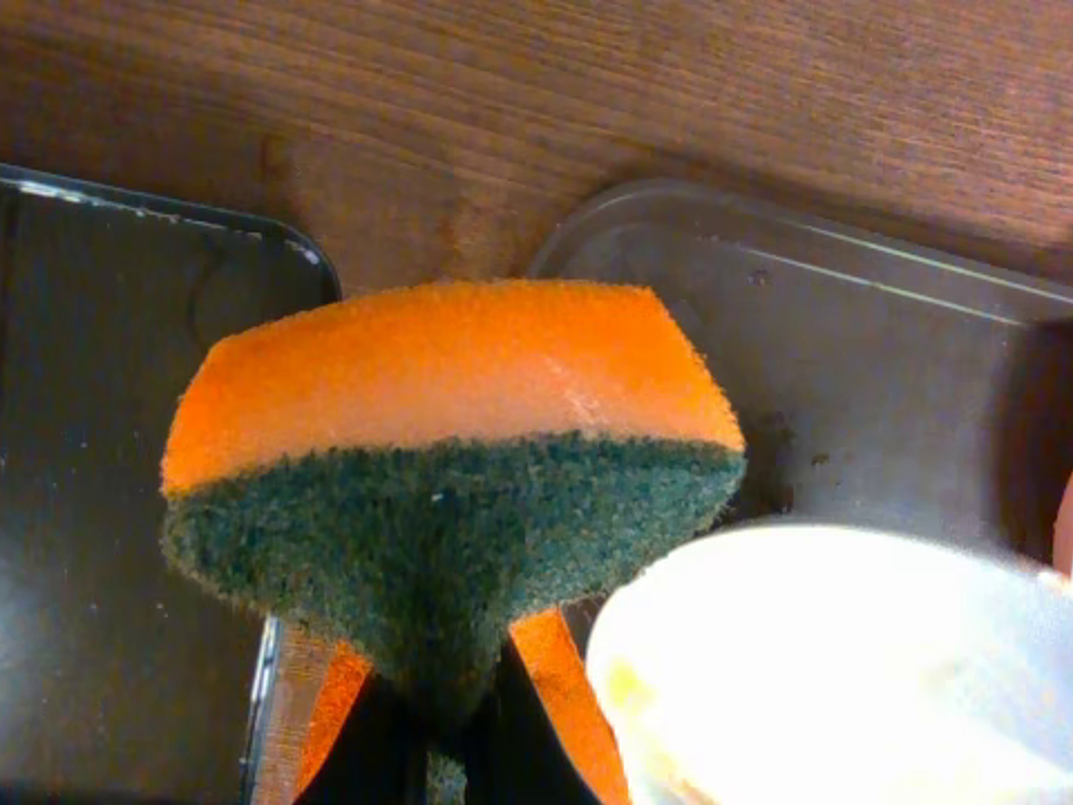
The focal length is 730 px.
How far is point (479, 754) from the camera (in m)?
0.064
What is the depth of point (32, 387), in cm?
25.3
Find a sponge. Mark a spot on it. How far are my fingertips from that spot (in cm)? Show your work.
Where the fingertips would meet: at (448, 661), depth ≈ 9.5 cm
Sponge: at (454, 468), depth ≈ 6.2 cm
Ahead = object depth - fingertip depth = 6.2 - 9.5 = -3.3 cm
Right of the fingertips ≈ 0.1 cm
Down from the fingertips ≈ -2.8 cm
Straight-line distance = sqrt(ahead^2 + right^2 + down^2) = sqrt((-3.3)^2 + 0.1^2 + (-2.8)^2) = 4.3 cm
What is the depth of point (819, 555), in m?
0.203
